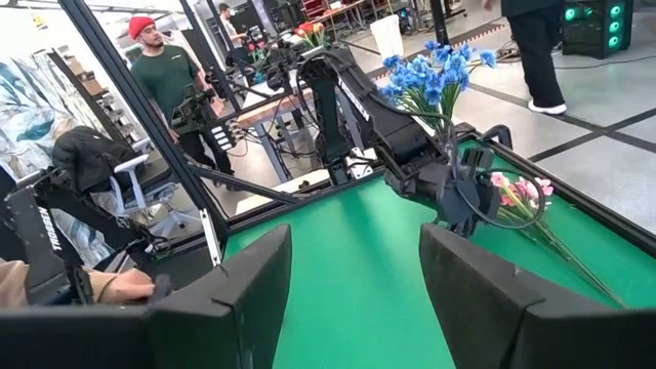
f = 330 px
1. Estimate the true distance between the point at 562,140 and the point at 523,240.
193.3 cm.
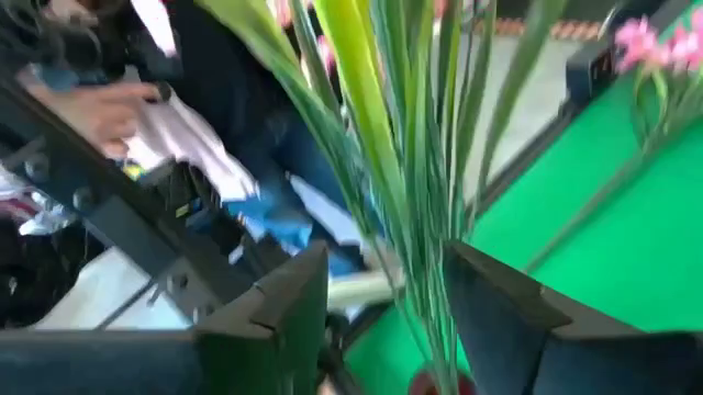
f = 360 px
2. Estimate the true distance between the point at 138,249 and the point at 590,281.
32.7 cm.
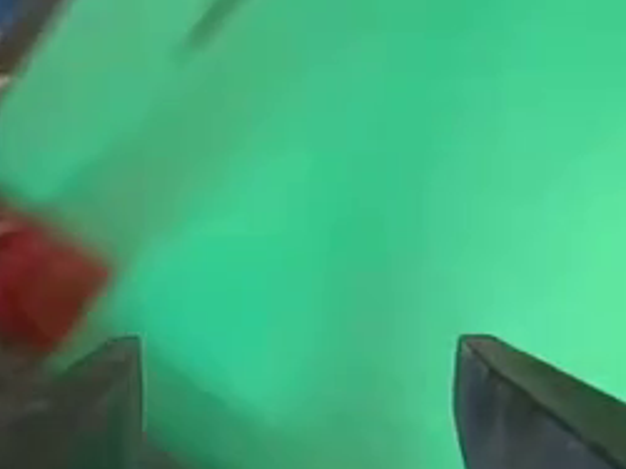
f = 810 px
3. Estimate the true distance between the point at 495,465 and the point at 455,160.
27.5 cm.
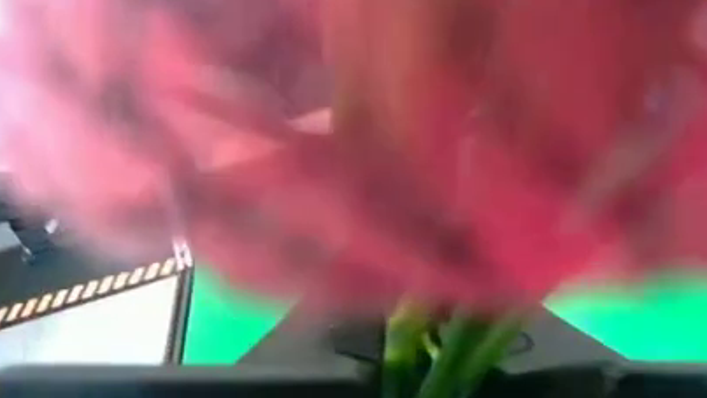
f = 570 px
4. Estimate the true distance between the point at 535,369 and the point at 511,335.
0.7 cm.
